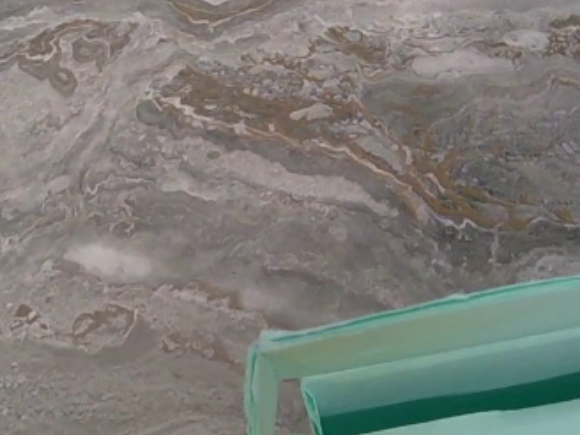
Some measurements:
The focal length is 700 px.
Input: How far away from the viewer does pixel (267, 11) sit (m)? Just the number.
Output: 0.314
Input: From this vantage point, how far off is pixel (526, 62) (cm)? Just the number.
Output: 28.1
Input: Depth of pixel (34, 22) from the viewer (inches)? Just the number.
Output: 12.8
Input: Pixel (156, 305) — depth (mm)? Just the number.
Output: 230
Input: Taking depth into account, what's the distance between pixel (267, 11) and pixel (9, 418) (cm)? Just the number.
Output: 20.3
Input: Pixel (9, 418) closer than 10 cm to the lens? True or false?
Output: false
